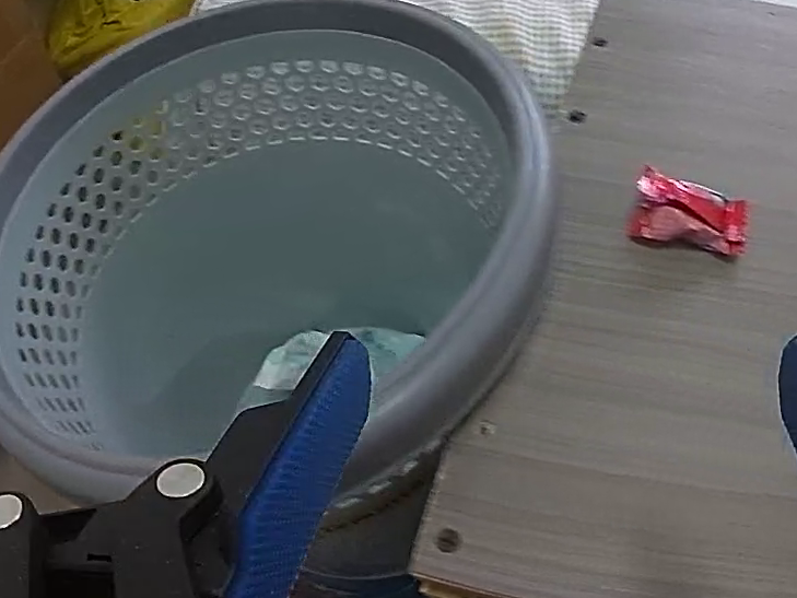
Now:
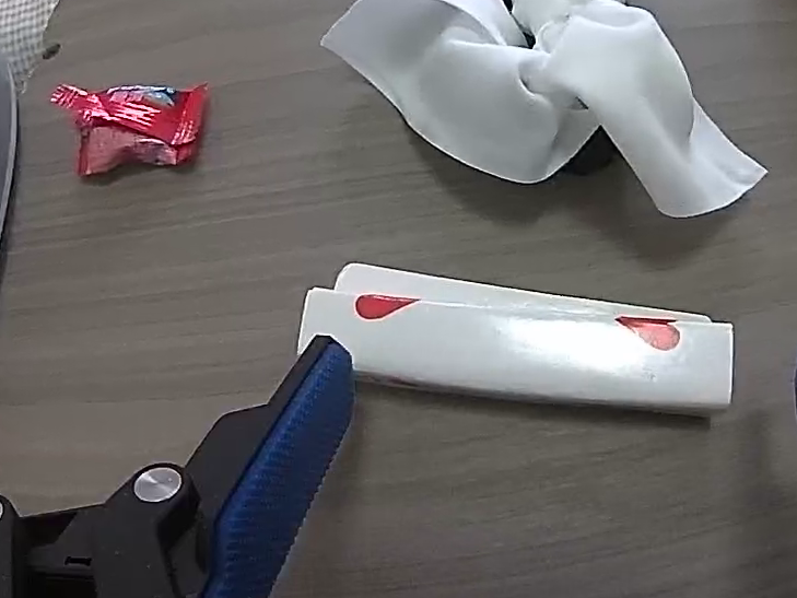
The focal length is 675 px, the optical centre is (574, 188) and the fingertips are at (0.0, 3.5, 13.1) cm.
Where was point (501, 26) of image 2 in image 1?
out of view
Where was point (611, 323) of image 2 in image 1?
out of view
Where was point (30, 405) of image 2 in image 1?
[575, 398]
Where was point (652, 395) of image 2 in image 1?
out of view
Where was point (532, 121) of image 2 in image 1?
out of view
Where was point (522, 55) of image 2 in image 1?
out of view
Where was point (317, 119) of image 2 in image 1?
out of view
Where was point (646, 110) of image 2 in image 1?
out of view
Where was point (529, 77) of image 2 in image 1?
out of view
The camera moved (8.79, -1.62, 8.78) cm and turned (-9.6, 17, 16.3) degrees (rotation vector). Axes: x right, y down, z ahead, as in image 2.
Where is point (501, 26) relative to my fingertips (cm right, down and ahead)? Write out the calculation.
In image 1: out of view, so can't triangulate
Estimated depth ≈ 16.0 cm
Right of the camera = (x − centre x) × depth / focal length = (501 − 574) × 16.0 / 675 = -1.7 cm
Down from the camera = (y − centre y) × depth / focal length = (26 − 188) × 16.0 / 675 = -3.8 cm
Offset = (right, down, depth) − fingertips = (-1.7, -3.8, 16.0) − (0.0, 3.5, 13.1) = (-1.7, -7.3, 2.9) cm
If I closed now, would that point be between the fingertips? no
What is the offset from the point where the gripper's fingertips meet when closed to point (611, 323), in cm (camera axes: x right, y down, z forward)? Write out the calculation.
In image 1: out of view, so can't triangulate
Estimated depth ≈ 13.0 cm
Right of the camera = (x − centre x) × depth / focal length = (611 − 574) × 13.0 / 675 = 0.7 cm
Down from the camera = (y − centre y) × depth / focal length = (323 − 188) × 13.0 / 675 = 2.6 cm
Offset = (right, down, depth) − fingertips = (0.7, 2.6, 13.0) − (0.0, 3.5, 13.1) = (0.7, -0.9, -0.1) cm
If I closed now, would that point be between the fingertips? yes
